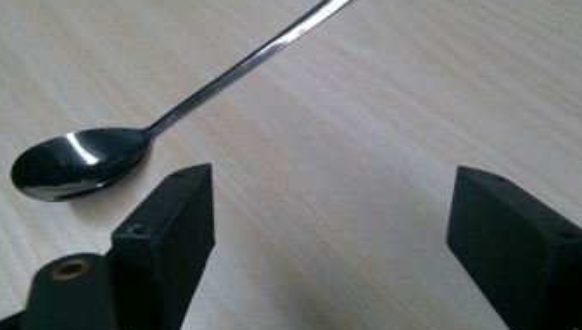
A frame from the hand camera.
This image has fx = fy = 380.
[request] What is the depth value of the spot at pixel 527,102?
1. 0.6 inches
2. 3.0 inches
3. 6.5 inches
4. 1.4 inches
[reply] 3
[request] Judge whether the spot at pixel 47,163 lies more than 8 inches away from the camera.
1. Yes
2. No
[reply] 2
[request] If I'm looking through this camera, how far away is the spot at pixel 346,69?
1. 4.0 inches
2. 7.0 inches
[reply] 2
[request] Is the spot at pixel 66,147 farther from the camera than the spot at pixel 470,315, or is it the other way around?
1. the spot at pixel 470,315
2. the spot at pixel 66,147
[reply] 2
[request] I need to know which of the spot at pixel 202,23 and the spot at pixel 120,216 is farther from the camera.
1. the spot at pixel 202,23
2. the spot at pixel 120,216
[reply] 1
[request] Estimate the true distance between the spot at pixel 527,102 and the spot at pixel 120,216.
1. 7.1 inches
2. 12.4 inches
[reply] 1
